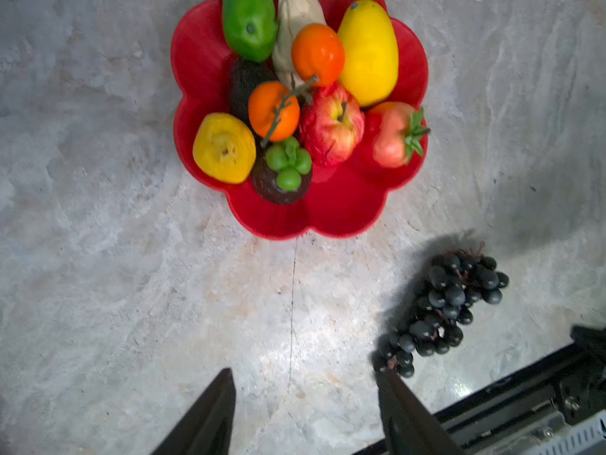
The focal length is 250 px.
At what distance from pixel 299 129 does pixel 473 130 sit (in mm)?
236

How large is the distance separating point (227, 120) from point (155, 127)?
11.3 centimetres

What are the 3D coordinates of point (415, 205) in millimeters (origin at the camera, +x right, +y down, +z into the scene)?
(140, -25, 317)

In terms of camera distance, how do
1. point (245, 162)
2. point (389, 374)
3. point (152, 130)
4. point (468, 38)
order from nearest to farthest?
1. point (389, 374)
2. point (245, 162)
3. point (152, 130)
4. point (468, 38)

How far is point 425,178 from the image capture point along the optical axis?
1.044 feet

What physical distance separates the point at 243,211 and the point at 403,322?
0.738 ft

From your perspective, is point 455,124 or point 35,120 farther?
point 455,124

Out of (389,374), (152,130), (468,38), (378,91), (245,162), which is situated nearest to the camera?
(389,374)

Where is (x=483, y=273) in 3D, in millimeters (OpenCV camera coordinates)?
(197, 47, 274)

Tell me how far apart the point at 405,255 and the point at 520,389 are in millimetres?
250

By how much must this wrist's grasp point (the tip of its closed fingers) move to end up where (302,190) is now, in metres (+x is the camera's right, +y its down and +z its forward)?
(-0.001, -0.087, 0.160)

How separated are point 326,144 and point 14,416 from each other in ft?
1.350

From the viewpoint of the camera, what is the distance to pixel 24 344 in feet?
0.863

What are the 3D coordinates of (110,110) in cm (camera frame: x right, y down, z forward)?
(-20.0, -11.3, 26.9)

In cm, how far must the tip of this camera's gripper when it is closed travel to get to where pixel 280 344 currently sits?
22.1

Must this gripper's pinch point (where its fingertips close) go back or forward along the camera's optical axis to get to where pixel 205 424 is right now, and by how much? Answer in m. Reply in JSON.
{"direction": "back", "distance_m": 0.027}

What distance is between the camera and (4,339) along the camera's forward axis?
261mm

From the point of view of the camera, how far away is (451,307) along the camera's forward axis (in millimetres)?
274

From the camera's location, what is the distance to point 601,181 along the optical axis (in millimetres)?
353

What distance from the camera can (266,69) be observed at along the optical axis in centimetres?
24.1

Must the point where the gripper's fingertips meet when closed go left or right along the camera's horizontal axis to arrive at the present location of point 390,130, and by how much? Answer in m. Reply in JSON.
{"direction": "right", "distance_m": 0.081}

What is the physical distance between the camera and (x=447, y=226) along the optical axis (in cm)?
32.4

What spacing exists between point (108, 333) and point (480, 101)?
1.662 ft

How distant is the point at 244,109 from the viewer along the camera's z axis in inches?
9.24

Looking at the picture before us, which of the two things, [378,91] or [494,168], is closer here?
[378,91]

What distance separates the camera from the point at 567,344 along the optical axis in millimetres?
353

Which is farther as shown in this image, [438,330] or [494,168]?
[494,168]
